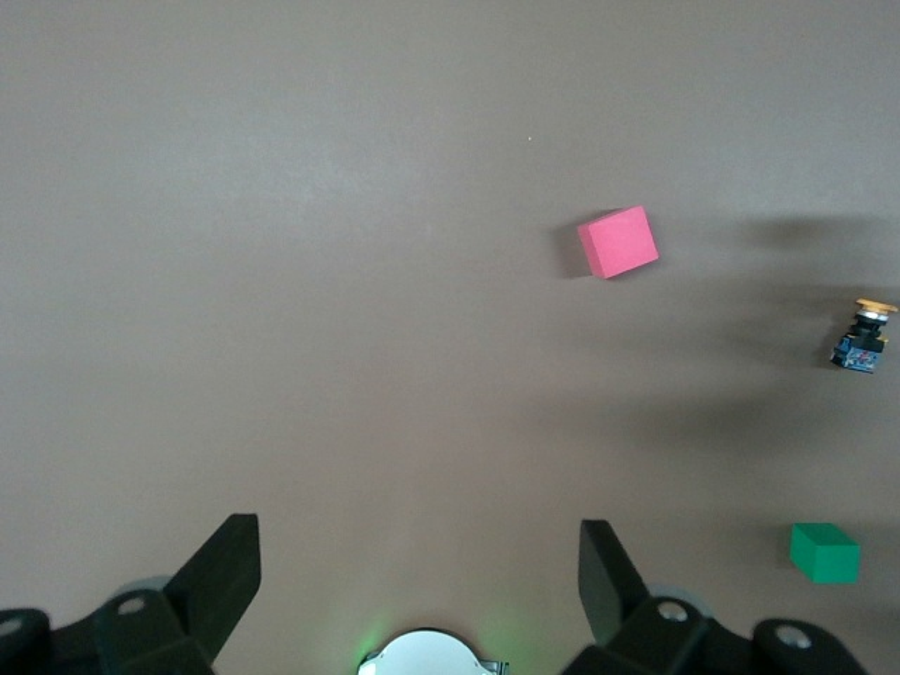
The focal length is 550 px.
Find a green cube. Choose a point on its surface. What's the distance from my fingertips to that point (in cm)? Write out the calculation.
Where the fingertips would meet: pixel (420, 549), depth ≈ 16.4 cm
Green cube: pixel (823, 551), depth ≈ 63.8 cm
Ahead = object depth - fingertip depth = 63.8 - 16.4 = 47.4 cm
Right of the fingertips ≈ 44.6 cm
Down from the fingertips ≈ 18.4 cm
Straight-line distance = √(ahead² + right² + down²) = √(47.4² + 44.6² + 18.4²) = 67.6 cm
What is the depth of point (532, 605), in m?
0.715
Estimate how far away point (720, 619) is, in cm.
70.8
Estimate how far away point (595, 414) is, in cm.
66.4
